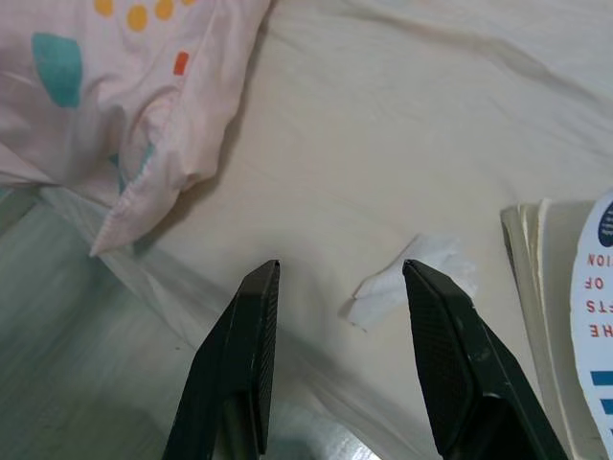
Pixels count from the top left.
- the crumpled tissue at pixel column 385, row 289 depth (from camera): 28.5 centimetres
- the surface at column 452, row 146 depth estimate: 34.6 centimetres
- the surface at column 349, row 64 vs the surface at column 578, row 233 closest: The surface at column 578, row 233
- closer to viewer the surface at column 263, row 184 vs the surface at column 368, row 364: The surface at column 368, row 364
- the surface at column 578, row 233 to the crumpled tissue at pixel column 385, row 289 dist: 13.4 centimetres
